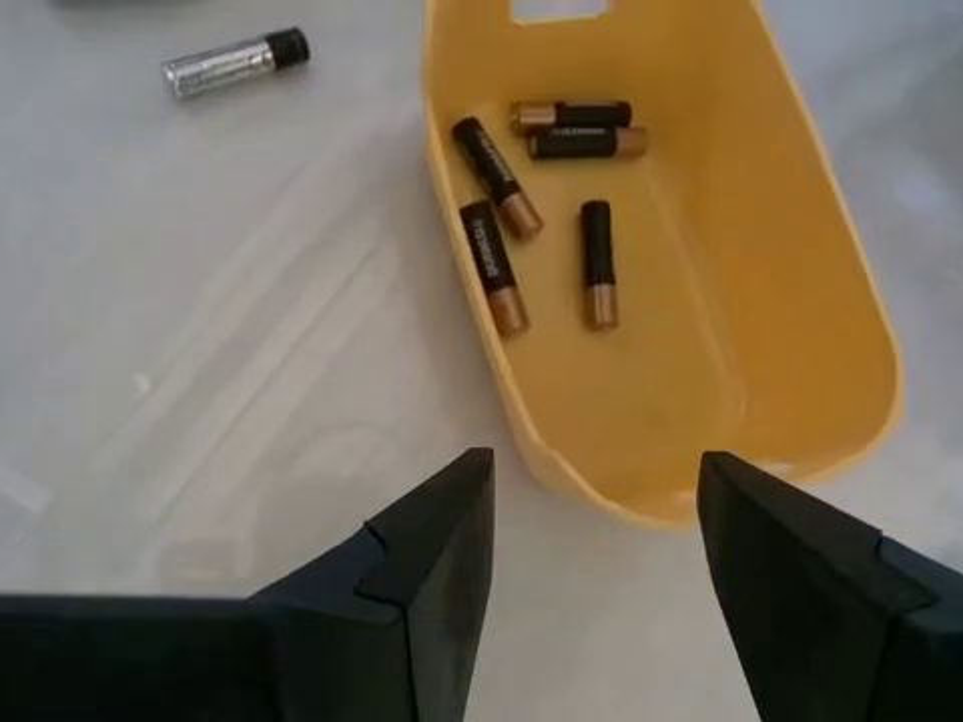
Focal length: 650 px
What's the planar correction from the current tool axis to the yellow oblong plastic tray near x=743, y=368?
Move 0.067 m right and 0.021 m down.
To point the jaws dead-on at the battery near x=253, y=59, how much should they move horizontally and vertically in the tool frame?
Move the gripper 0.092 m left and 0.077 m up.
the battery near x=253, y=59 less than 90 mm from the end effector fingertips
no
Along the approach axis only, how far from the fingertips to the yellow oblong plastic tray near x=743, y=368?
0.114 m more.
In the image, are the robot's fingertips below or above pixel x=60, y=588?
In the image, the robot's fingertips are above pixel x=60, y=588.
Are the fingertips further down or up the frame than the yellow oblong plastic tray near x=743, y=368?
The fingertips are further down in the frame.
